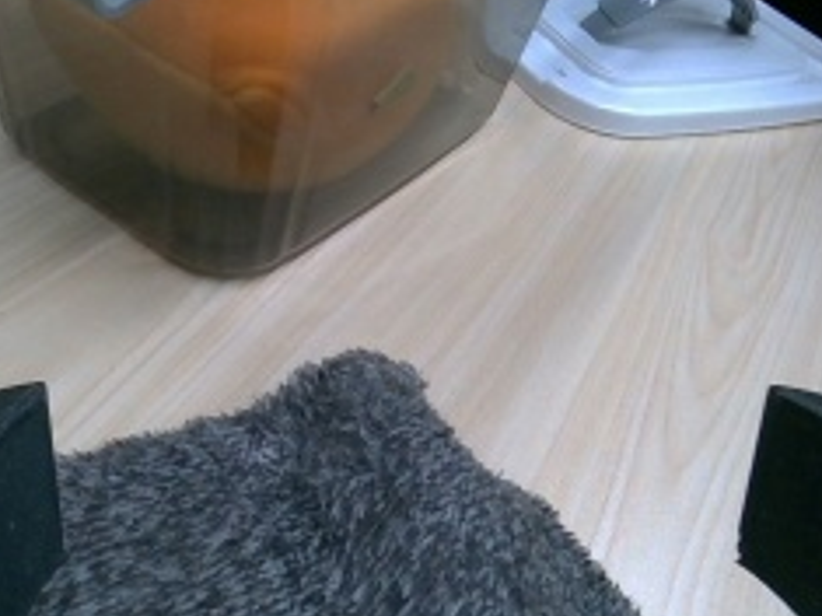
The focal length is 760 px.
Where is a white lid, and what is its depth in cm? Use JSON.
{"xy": [680, 75], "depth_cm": 39.4}
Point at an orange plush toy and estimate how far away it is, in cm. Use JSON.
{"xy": [264, 75], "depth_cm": 19.9}
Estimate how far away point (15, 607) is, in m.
0.09
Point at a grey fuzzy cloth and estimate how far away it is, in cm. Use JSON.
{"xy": [330, 614], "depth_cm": 15.0}
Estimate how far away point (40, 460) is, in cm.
8.9
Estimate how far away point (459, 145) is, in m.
0.34
